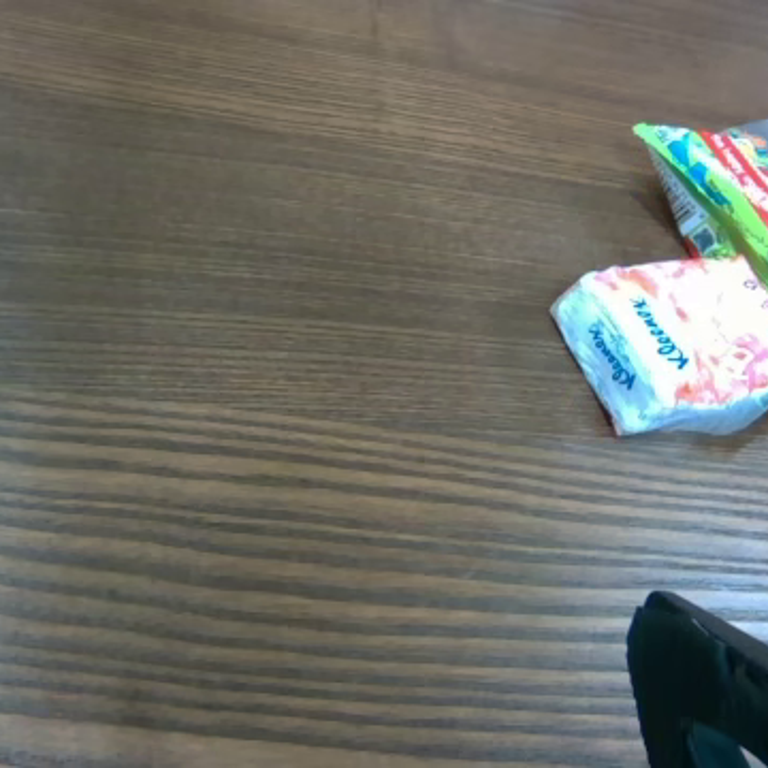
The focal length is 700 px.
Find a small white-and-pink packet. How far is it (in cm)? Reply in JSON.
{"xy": [683, 344], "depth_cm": 22.6}
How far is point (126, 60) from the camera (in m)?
0.269
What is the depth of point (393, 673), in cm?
19.6
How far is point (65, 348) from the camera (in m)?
0.214
